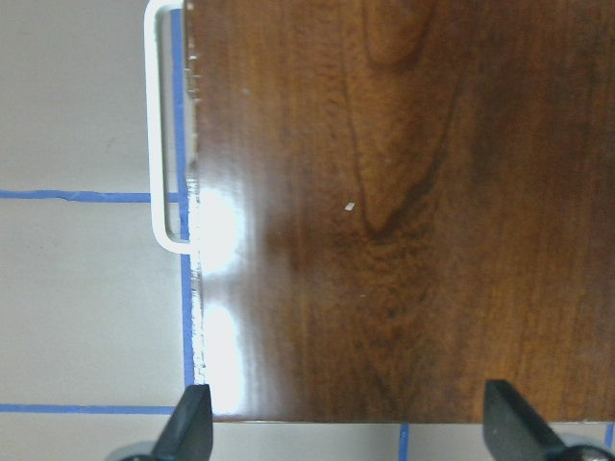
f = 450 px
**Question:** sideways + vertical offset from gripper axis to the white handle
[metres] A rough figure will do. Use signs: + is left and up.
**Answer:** (0.12, 0.05)

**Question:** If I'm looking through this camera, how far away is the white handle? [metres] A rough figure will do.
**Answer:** 0.30

